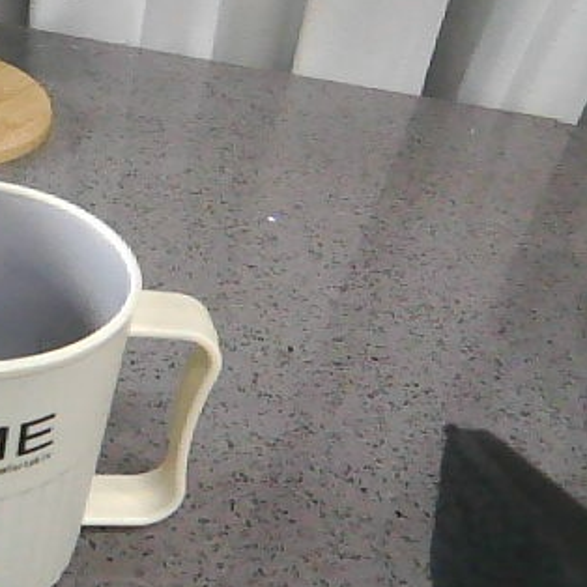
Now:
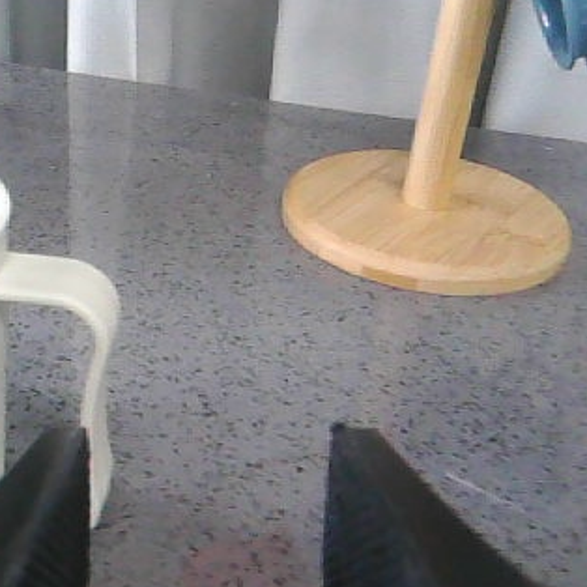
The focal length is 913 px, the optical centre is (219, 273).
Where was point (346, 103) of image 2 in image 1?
out of view
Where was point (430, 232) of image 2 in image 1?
out of view
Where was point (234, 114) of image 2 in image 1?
out of view
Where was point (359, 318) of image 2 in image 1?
out of view
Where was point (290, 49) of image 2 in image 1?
out of view
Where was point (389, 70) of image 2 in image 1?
out of view
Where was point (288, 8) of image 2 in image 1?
out of view
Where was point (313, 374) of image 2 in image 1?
out of view
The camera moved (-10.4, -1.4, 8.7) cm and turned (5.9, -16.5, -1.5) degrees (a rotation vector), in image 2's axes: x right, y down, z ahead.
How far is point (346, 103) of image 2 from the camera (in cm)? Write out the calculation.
In image 1: out of view, so can't triangulate
Depth by eye ≈ 56.6 cm
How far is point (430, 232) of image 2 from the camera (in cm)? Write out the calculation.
In image 1: out of view, so can't triangulate
Depth by eye ≈ 40.1 cm
